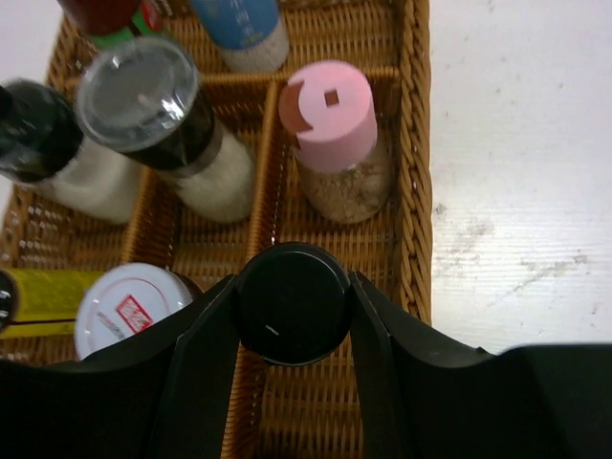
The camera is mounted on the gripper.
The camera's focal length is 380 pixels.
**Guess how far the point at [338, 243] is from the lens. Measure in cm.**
I'd say 27.7 centimeters.

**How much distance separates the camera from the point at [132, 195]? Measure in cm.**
I'd say 28.5 centimeters.

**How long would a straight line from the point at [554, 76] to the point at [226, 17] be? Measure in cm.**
Close to 25.0 centimeters.

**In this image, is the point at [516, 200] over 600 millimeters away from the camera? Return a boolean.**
False

